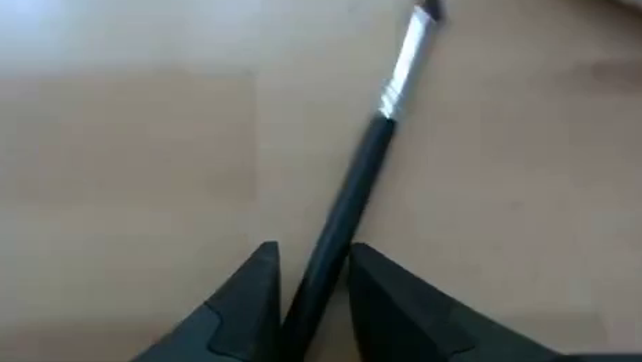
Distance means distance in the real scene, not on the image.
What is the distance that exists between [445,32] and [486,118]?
30 mm

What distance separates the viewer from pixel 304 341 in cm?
9.8

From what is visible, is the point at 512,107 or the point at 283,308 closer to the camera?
the point at 283,308

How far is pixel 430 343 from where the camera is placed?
66mm

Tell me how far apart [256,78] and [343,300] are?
64mm

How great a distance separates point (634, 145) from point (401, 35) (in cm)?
6.9

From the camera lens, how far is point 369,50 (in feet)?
0.431

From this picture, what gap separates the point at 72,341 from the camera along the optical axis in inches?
3.72

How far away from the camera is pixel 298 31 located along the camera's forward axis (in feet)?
0.433

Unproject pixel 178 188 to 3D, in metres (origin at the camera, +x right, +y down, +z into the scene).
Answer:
(-0.036, 0.002, 0.110)

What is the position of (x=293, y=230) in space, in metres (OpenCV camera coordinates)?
(-0.007, 0.012, 0.109)

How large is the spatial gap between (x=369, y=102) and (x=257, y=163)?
0.035 metres

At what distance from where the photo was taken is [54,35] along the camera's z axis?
4.89 inches

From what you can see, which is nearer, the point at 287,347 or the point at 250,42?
the point at 287,347

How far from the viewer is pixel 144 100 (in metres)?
0.119

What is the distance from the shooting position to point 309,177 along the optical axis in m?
0.115

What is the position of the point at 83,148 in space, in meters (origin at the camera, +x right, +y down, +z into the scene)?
(-0.062, -0.008, 0.112)

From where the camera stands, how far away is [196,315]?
0.068 m

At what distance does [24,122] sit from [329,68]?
0.084 metres

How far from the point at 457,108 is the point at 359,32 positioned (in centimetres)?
3.6

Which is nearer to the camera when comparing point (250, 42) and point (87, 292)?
point (87, 292)
